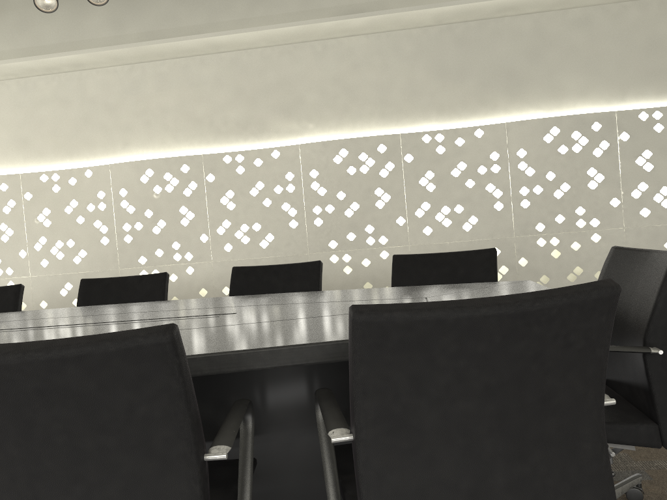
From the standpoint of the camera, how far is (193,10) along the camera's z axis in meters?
3.53

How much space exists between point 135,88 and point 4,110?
2.91 feet

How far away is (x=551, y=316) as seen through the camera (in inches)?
32.9

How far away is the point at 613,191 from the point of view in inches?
127

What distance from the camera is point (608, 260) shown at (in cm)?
167

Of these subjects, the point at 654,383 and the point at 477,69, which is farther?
the point at 477,69

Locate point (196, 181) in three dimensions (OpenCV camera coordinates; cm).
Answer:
(-83, -41, 350)

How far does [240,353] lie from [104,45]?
3.18 m

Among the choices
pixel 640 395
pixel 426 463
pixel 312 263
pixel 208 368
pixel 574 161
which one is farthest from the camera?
pixel 574 161

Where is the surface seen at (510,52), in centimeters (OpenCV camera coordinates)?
(102, -114, 332)

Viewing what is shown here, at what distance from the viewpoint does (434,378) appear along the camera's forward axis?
84cm

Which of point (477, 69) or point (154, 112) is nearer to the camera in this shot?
point (477, 69)

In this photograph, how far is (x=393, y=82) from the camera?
3.41 metres

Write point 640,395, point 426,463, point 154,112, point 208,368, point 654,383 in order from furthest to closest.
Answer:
point 154,112 > point 640,395 > point 654,383 > point 208,368 > point 426,463

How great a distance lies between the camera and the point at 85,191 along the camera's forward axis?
360 cm

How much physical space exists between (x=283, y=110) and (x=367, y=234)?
0.91 meters

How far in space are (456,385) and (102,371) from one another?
497 mm

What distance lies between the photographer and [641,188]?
327 centimetres

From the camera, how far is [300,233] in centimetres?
343

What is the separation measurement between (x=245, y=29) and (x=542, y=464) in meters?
2.91

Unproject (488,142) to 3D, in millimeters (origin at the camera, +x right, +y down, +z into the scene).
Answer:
(887, -615, 3297)

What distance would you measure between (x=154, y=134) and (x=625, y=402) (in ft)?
9.97

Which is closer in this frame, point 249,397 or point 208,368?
point 208,368
